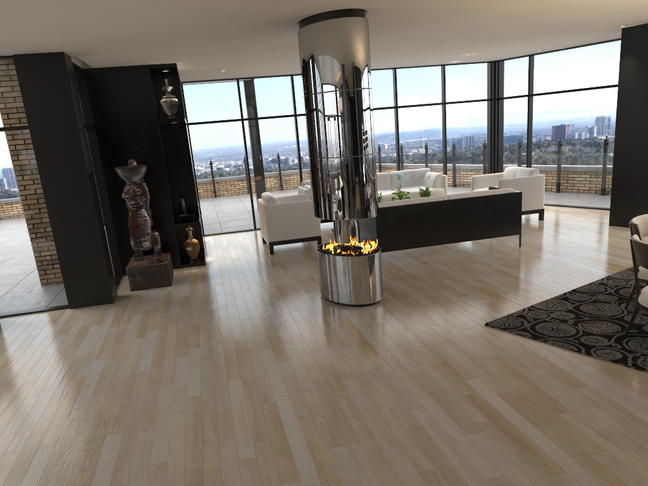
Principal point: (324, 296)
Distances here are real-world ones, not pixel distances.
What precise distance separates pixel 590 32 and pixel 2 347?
27.5 ft

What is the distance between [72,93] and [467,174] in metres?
7.87

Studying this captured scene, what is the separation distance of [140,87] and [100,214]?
6.50 ft

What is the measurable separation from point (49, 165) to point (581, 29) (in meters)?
6.88

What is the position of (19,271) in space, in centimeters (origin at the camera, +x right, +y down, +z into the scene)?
(-345, -29, 634)

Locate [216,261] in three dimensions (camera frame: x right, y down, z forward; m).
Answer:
(-1.59, -0.52, 8.29)

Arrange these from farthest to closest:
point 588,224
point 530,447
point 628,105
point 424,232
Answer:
point 588,224
point 628,105
point 424,232
point 530,447

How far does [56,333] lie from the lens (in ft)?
18.5

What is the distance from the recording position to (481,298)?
5.61 m

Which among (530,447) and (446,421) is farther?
(446,421)

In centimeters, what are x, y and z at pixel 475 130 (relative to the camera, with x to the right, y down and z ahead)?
(304, -333, 1121)

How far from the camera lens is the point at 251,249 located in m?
8.99

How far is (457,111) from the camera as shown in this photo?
36.2 ft

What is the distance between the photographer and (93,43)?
5.49 metres

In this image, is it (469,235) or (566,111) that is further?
(566,111)

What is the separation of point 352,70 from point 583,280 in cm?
324

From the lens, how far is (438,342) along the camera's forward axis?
4.61 meters

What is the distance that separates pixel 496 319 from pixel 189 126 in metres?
7.21

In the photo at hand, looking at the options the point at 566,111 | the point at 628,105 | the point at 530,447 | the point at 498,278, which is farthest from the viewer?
the point at 566,111

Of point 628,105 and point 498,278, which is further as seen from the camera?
point 628,105

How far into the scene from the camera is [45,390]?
14.2 feet

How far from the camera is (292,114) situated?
34.0 feet

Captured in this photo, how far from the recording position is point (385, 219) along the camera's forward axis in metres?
7.07
